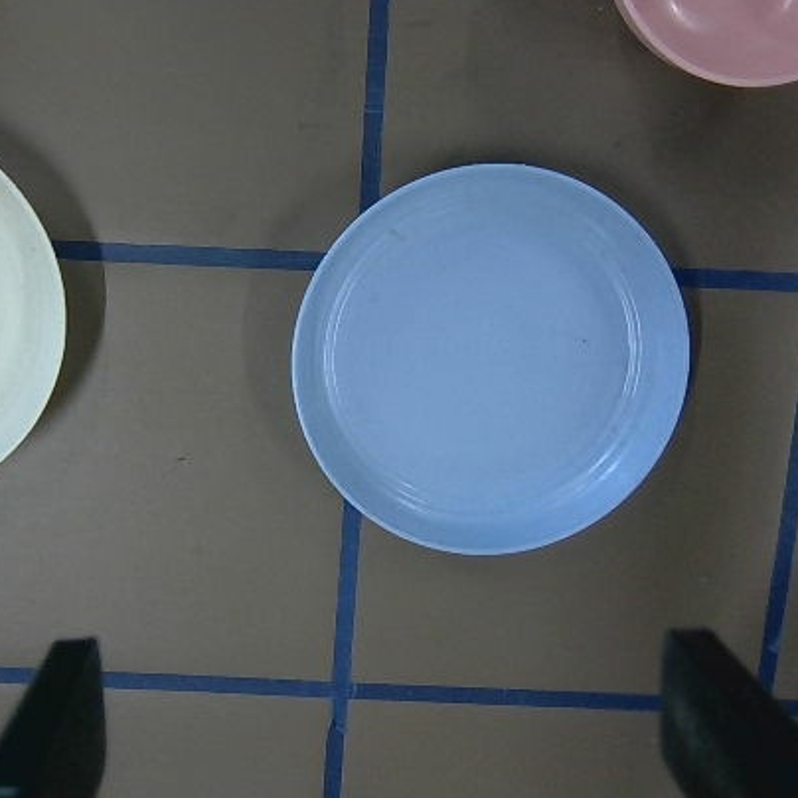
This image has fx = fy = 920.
Query: my fingertips and the blue plate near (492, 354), less than 20 cm apart?
1) No
2) Yes
Result: 1
